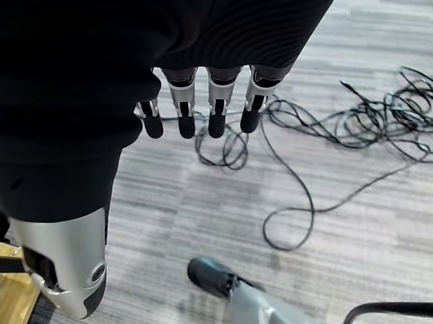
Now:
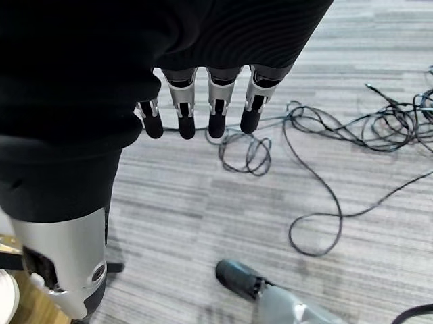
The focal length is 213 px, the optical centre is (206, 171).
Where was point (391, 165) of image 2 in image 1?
[361, 161]
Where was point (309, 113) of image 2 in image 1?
[286, 108]
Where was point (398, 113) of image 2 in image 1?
[370, 111]
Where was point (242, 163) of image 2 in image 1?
[219, 156]
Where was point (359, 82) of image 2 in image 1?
[334, 79]
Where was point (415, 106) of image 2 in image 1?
[385, 105]
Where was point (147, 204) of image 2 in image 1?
[116, 198]
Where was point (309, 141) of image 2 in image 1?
[285, 136]
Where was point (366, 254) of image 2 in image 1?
[335, 248]
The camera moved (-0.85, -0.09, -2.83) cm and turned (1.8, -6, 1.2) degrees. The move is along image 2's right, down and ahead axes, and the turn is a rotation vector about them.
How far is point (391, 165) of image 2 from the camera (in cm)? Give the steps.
Match in image 1: (361, 161)
Lens distortion: small
Corrected for the turn = (361, 161) rotated by (-1.8, 6, -1.2) degrees = (398, 163)
Parallax in x = 398 - 391 = 7 px, too small to triangulate
Estimated depth ≈ 59.1 cm
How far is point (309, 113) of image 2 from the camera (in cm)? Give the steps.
Match in image 1: (286, 108)
Lens distortion: small
Corrected for the turn = (286, 108) rotated by (-1.8, 6, -1.2) degrees = (310, 111)
Parallax in y = 111 - 113 = -2 px, too small to triangulate
Estimated depth ≈ 71.8 cm
